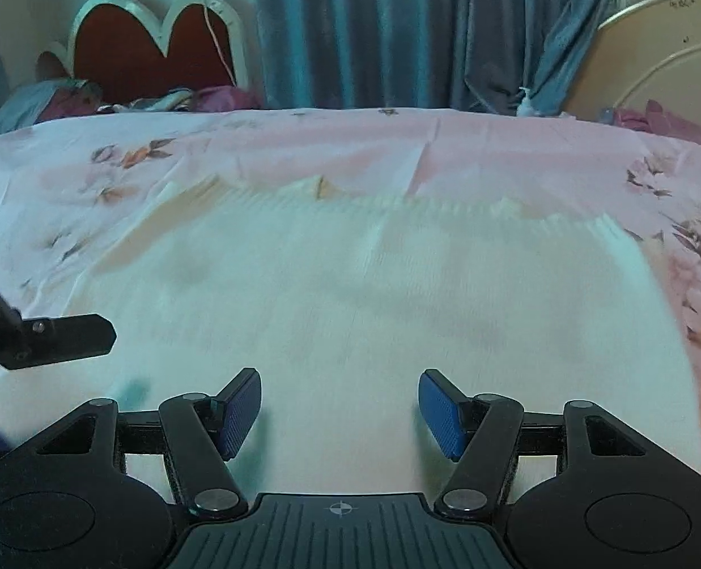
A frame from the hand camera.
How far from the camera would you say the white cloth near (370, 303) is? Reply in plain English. The white cloth near (370, 303) is at a depth of 23.3 centimetres.
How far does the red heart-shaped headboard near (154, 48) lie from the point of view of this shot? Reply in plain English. The distance from the camera to the red heart-shaped headboard near (154, 48) is 149.6 centimetres.
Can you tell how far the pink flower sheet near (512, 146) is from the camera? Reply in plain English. Relative to the camera, the pink flower sheet near (512, 146) sits at a depth of 38.6 centimetres.
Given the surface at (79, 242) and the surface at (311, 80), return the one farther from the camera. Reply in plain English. Depth comparison of the surface at (79, 242) and the surface at (311, 80): the farther is the surface at (311, 80).
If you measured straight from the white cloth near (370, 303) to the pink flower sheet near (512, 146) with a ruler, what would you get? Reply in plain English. The pink flower sheet near (512, 146) lies at a distance from the white cloth near (370, 303) of about 26.1 centimetres.
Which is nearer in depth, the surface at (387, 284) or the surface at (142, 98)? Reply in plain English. Between the surface at (387, 284) and the surface at (142, 98), the lens is nearest to the surface at (387, 284).
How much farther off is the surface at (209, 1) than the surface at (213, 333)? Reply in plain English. How much farther the surface at (209, 1) is than the surface at (213, 333) from the camera: 112.3 centimetres.
